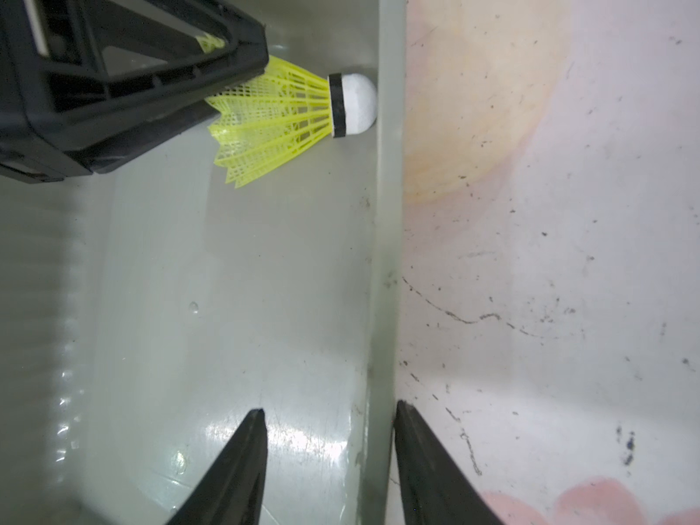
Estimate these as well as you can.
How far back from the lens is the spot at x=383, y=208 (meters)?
0.092
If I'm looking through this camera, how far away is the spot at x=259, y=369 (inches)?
6.5
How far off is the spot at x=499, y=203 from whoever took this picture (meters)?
0.143
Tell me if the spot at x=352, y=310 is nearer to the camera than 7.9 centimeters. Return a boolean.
False
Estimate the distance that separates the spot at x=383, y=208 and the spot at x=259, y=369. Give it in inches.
4.8
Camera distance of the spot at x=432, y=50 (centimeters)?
15.4
